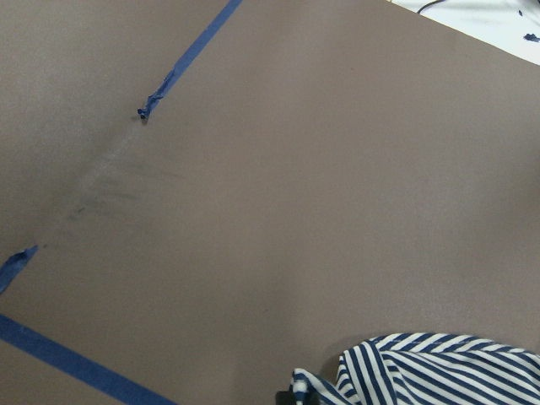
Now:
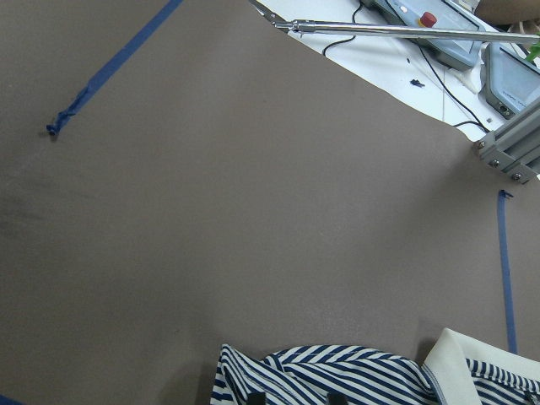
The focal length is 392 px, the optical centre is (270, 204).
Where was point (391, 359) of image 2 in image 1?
[511, 352]
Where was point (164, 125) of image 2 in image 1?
[248, 101]
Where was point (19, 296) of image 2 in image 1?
[117, 272]
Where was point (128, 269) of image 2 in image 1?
[216, 247]
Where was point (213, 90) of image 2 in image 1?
[297, 62]
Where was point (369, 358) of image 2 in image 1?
[483, 349]
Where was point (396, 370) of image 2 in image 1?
[517, 365]
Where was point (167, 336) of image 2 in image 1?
[256, 315]
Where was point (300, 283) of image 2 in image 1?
[399, 263]
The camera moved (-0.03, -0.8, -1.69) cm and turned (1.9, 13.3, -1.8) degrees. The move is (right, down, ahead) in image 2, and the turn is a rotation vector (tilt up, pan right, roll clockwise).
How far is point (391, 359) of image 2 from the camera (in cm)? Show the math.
Match in image 1: (511, 352)
Lens distortion: small
With the camera's turn undone = (511, 352) rotated by (-1.9, -13.3, 1.8) degrees = (397, 356)
Parallax in x = 397 - 391 = 6 px, too small to triangulate
Depth ≈ 27.1 cm
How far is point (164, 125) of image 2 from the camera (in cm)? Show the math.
Match in image 1: (248, 101)
Lens distortion: small
With the camera's turn undone = (248, 101) rotated by (-1.9, -13.3, 1.8) degrees = (158, 109)
Parallax in y = 109 - 125 = -16 px
Pixels from centre = 109 - 204 = -95 px
Depth = (focal length × move down - pixels from centre × move ahead) / parallax = (392 × (-0.8) - (-95) × (-1.69)) / (-16) = (-313.6 - 160.55) / (-16) = -474.15 / (-16) = 29.6 cm
